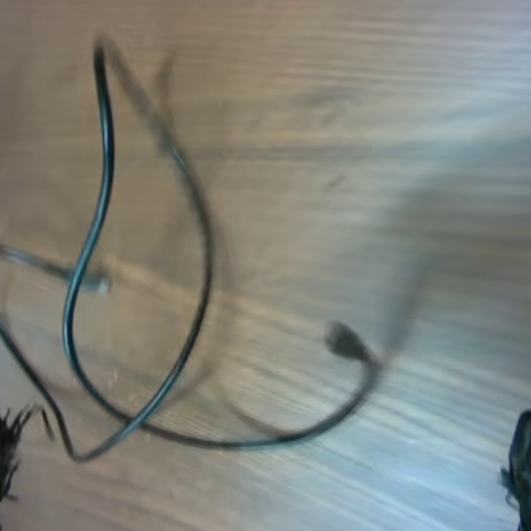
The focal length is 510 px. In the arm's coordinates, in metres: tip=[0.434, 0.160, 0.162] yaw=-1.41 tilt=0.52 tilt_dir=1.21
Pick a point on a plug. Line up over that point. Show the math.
Plug: at (349, 341)
Spot straight below the gripper: (425, 265)
Gap right in the picture ≈ -0.037 m
Gap up in the picture ≈ -0.046 m
Picture right, in the arm's axes = (cos(yaw), sin(yaw)) = (cos(-1.41), sin(-1.41)) = (0.160, -0.987)
Picture up, in the arm's axes = (-sin(yaw), cos(yaw)) = (0.987, 0.160)
Move = gap right × picture right + gap up × picture up = -0.037 × (0.160, -0.987) + (-0.046) × (0.987, 0.160) = (-0.051, 0.029) m
New position = tip + move = (0.434, 0.160) + (-0.051, 0.029) = (0.383, 0.189) m
Distance to move = √((-0.051)² + 0.029²) = 0.059 m
Lined up before the move (within 0.02 m)? 0.059 ≥ 0.02, so no
